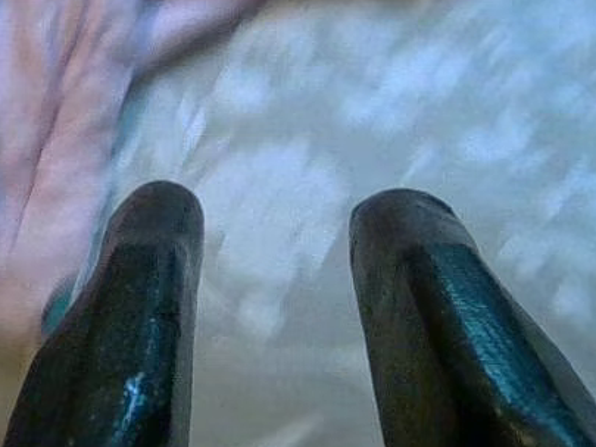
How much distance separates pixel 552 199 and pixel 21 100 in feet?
1.27

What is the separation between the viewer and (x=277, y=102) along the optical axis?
0.47m

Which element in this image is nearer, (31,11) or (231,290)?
(231,290)

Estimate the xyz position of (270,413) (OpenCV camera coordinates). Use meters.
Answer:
(-0.017, 0.111, 0.354)

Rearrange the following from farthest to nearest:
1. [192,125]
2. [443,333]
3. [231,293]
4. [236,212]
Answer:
1. [192,125]
2. [236,212]
3. [231,293]
4. [443,333]

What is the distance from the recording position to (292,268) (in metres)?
0.40

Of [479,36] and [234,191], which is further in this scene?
[479,36]

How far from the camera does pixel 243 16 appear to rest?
1.674 ft

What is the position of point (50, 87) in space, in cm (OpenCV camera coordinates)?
(-17.6, -9.7, 40.2)

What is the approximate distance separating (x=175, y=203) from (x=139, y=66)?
38.8cm

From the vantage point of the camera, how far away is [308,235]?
412 millimetres

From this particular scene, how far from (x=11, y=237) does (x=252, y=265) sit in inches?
6.18

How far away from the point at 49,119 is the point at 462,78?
0.33m

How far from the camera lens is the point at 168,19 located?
46.8cm

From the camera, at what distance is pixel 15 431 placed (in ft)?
0.19

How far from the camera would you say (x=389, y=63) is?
0.50 meters

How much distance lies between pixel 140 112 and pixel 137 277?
15.86 inches

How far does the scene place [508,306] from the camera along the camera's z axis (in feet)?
0.23

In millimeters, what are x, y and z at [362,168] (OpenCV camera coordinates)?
(47, -41, 445)

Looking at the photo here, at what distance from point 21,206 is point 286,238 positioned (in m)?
0.18

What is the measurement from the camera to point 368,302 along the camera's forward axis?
9.4cm

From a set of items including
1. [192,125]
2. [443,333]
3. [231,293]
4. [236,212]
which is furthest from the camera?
[192,125]

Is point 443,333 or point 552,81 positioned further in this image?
point 552,81
